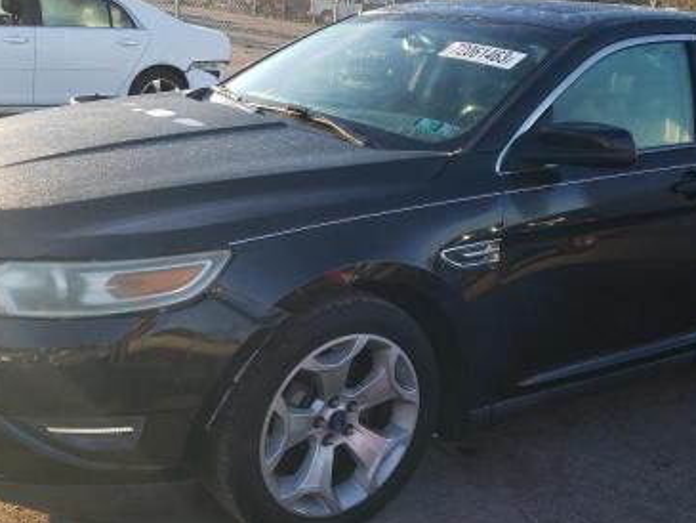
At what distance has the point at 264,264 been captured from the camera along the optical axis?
2.83m

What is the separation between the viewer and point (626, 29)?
3836 millimetres

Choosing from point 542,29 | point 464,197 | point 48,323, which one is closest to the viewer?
point 48,323

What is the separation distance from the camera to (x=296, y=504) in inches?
122

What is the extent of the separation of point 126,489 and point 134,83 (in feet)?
26.3

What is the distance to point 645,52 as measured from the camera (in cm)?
389

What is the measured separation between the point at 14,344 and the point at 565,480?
6.77 feet

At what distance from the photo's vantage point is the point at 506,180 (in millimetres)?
3334

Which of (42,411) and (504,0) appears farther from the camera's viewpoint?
(504,0)

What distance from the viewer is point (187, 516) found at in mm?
3302

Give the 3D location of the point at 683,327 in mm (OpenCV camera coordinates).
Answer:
(1367, 268, 4028)

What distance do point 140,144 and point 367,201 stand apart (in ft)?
2.80

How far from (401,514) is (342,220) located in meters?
1.07

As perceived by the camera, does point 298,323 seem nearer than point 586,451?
Yes

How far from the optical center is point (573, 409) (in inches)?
172

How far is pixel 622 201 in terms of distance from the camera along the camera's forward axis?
3632 mm

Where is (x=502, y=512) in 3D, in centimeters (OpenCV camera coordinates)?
(53, 87, 345)

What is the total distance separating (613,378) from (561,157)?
0.98m

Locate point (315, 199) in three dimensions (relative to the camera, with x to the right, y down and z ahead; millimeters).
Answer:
(-95, -184, 3007)

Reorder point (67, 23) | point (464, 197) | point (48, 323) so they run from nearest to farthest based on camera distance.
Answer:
point (48, 323) → point (464, 197) → point (67, 23)

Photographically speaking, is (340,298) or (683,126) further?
(683,126)

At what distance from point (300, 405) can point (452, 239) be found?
70cm

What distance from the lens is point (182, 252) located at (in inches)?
108
